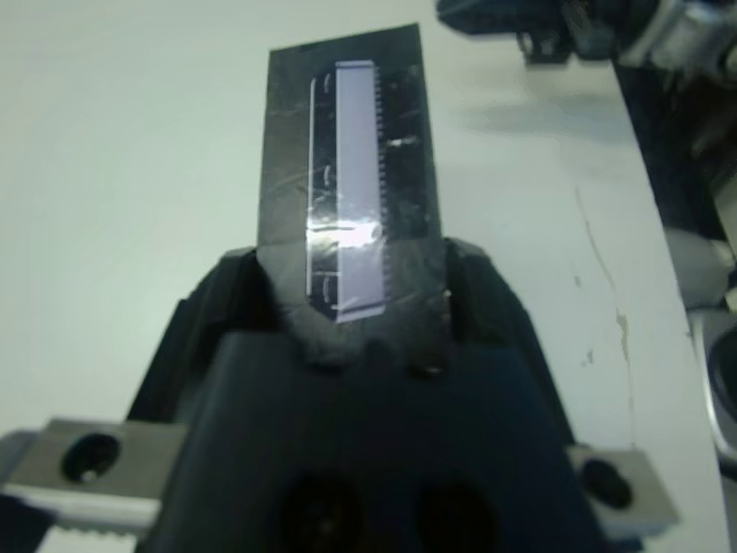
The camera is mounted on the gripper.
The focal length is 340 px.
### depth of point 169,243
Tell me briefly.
Relative to the camera, point 169,243 sits at a depth of 9.7 inches.

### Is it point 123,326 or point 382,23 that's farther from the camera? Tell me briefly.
Of point 123,326 and point 382,23, the one sitting further away is point 382,23.

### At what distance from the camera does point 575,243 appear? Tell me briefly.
In camera coordinates, point 575,243 has a depth of 8.5 inches.

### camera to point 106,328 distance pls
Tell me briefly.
From where the picture was taken, point 106,328 is about 8.7 inches away.

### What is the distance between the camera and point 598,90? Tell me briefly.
From the lens, point 598,90 is about 10.5 inches away.

